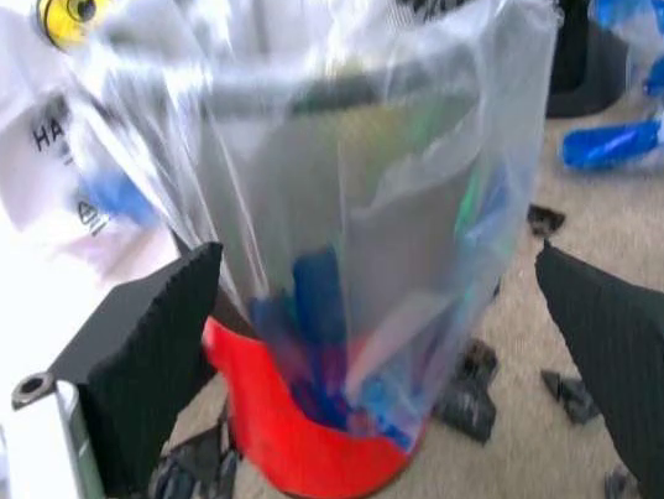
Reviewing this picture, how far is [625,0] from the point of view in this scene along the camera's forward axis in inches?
22.50

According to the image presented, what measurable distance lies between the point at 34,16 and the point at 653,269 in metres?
0.672

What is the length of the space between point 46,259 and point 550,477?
1.579 feet

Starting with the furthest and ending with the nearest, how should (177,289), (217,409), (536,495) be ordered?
(217,409)
(536,495)
(177,289)

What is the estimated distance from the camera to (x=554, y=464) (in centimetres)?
35.9

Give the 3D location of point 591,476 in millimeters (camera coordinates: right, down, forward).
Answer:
(230, 150, 344)

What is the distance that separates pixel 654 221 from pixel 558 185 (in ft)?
0.430

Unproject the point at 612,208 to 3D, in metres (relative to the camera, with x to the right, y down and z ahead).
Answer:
(0.390, -0.042, 0.543)

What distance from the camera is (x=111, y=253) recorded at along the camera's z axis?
0.425 m

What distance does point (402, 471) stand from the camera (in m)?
0.389

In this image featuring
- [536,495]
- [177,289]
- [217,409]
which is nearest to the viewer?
[177,289]

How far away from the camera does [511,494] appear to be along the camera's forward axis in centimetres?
35.4

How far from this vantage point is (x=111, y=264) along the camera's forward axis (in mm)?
428

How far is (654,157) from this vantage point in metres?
0.551

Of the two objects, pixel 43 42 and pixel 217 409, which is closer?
pixel 43 42

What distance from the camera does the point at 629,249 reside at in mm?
492

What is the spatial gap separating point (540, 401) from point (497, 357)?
0.060m

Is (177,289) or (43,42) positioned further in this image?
(43,42)

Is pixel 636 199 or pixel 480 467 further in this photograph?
pixel 636 199

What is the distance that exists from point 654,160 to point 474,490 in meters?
0.457

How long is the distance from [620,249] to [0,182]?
66.5 centimetres

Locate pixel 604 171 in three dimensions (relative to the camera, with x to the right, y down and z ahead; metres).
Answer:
(0.413, -0.088, 0.595)

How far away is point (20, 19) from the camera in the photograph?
0.353 meters
